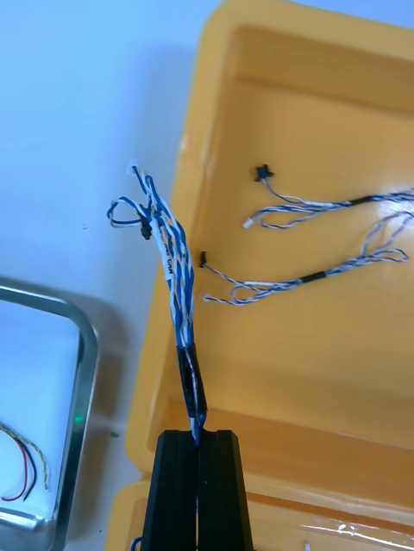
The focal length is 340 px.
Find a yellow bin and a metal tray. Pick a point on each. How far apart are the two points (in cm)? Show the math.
Yellow bin: pixel (323, 394), depth ≈ 29.5 cm
Metal tray: pixel (15, 530), depth ≈ 31.8 cm
Offset across the image ≈ 31.4 cm
Depth offset = 31.8 − 29.5 = 2.3 cm
Total distance = √(offset across the image² + depth offset²) = √(31.4² + 2.3²) = 31.5 cm
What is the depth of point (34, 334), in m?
0.292
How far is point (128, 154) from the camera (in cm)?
26.2
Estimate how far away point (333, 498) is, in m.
0.241
